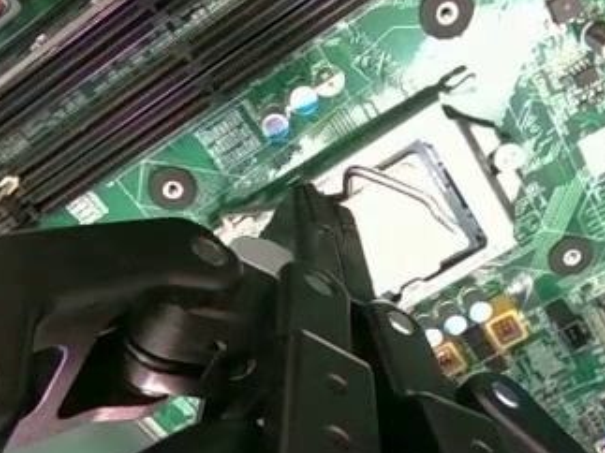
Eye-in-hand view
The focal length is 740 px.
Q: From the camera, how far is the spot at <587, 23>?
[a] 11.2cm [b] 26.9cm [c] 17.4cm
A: c
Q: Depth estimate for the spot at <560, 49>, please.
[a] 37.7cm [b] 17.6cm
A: b
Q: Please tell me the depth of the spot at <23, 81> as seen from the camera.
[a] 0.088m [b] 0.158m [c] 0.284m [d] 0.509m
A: b
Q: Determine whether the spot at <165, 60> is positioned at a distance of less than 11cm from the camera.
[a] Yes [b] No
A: b
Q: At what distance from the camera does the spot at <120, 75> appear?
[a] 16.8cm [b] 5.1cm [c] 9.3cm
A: a
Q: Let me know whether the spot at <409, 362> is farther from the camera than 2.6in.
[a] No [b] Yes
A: b
